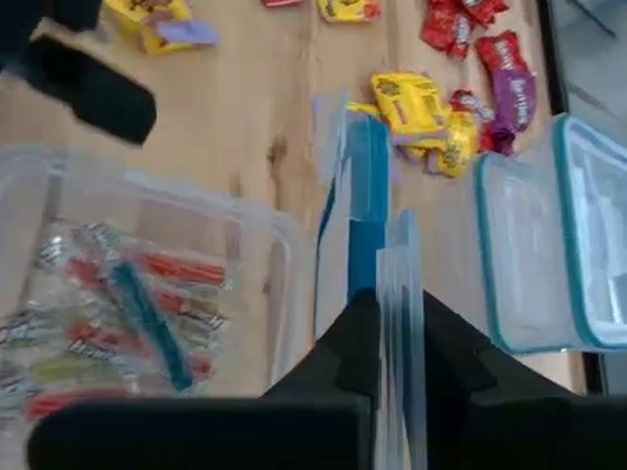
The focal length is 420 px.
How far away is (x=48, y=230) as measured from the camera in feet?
0.857

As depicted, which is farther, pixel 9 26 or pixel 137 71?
pixel 137 71

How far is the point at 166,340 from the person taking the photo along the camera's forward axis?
0.920 ft

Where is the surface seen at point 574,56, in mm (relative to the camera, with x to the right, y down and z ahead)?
(1747, -1197, 2668)

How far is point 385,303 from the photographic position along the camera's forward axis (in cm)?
9.2

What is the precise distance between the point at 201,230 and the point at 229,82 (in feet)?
0.402

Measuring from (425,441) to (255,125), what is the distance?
304 mm

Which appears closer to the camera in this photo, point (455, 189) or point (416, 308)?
point (416, 308)

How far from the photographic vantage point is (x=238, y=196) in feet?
1.068

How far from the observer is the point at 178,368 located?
28.0cm

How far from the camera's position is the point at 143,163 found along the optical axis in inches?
11.65

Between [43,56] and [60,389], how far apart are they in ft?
0.579

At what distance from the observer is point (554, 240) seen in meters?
0.292

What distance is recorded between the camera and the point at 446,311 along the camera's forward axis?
0.085m

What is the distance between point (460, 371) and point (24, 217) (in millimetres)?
272

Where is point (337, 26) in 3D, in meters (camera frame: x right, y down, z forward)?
(0.024, -0.204, 0.414)

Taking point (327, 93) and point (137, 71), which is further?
point (327, 93)
